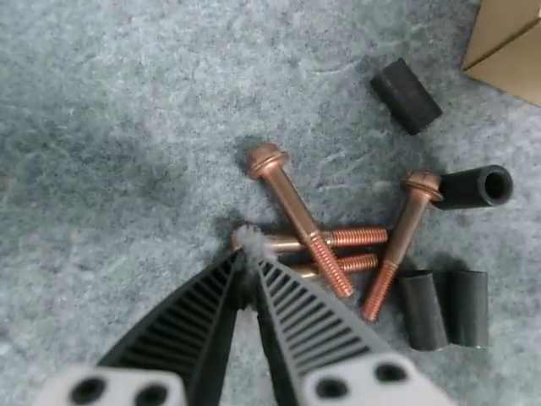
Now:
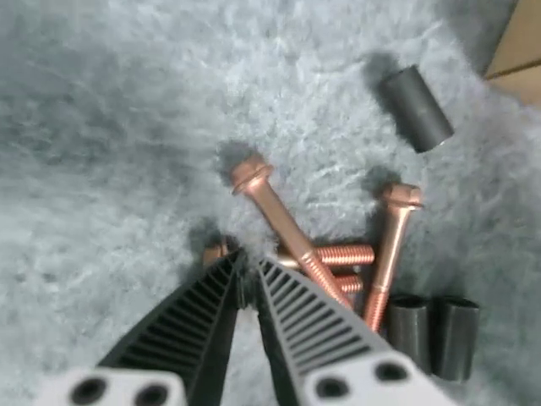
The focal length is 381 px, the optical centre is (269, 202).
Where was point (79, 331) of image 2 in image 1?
[112, 318]
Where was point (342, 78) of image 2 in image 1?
[339, 76]
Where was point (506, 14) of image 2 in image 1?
[475, 17]
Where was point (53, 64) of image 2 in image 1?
[88, 77]
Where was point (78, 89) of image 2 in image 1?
[110, 97]
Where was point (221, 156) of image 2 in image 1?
[239, 148]
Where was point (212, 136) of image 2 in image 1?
[230, 132]
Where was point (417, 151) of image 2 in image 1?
[411, 136]
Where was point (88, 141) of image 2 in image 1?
[119, 142]
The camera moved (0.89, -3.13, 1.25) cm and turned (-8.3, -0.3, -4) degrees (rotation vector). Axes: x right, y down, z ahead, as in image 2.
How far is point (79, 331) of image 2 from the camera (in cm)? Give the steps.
Match in image 1: (112, 318)
Lens distortion: small
Corrected for the turn = (112, 318) rotated by (8.3, 0.3, 4) degrees = (113, 249)
Parallax in y = 249 - 331 = -82 px
Pixels from centre = 249 - 202 = 47 px
Depth = (focal length × move down - pixels from centre × move ahead) / parallax = (381 × (-3.13) - 47 × 1.25) / (-82) = (-1192.53 - 58.75) / (-82) = -1251.28 / (-82) = 15.3 cm
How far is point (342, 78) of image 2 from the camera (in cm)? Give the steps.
Match in image 1: (339, 76)
Lens distortion: small
Corrected for the turn = (339, 76) rotated by (8.3, 0.3, 4) degrees = (357, 17)
Parallax in y = 17 - 78 = -61 px
Pixels from centre = 17 - 202 = -185 px
Depth = (focal length × move down - pixels from centre × move ahead) / parallax = (381 × (-3.13) - (-185) × 1.25) / (-61) = (-1192.53 - (-231.25)) / (-61) = -961.28 / (-61) = 15.8 cm
